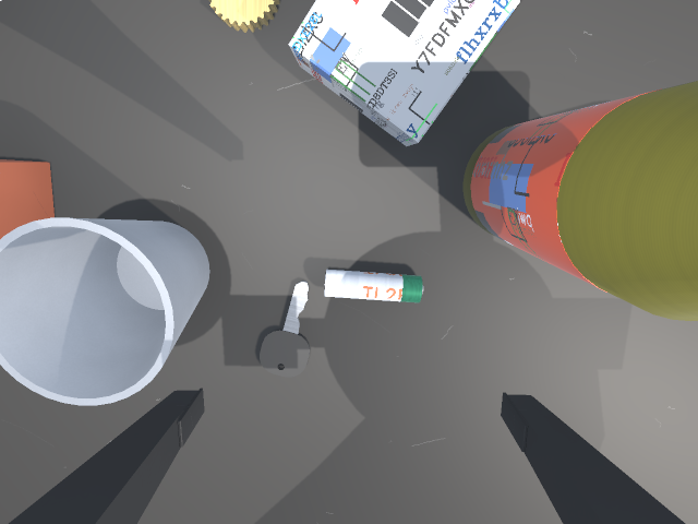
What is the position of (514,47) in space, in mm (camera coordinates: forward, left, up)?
(207, -79, 103)

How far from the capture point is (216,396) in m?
0.249

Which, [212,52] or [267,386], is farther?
[267,386]

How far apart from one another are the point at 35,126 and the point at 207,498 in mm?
229

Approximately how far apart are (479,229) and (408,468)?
148mm

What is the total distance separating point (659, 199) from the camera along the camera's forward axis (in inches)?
3.54

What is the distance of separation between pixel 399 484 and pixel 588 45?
10.17 inches

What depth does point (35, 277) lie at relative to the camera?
177 mm

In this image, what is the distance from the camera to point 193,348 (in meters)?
0.242

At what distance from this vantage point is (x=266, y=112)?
0.703 feet

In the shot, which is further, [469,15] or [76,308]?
[76,308]

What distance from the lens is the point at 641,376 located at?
0.803 feet

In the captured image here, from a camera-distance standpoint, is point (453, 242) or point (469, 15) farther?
point (453, 242)

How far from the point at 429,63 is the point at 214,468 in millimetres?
248

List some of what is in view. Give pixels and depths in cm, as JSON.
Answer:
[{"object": "cup", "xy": [95, 304], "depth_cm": 20.9}, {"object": "key", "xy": [288, 340], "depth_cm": 23.7}, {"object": "bottle", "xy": [602, 195], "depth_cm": 10.1}, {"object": "box", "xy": [397, 55], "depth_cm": 17.0}, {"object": "battery", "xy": [373, 286], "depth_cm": 21.9}]

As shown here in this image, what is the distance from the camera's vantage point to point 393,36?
0.554ft

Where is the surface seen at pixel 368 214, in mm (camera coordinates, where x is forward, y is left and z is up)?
(225, -10, 25)

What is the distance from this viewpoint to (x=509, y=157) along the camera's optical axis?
0.163 meters
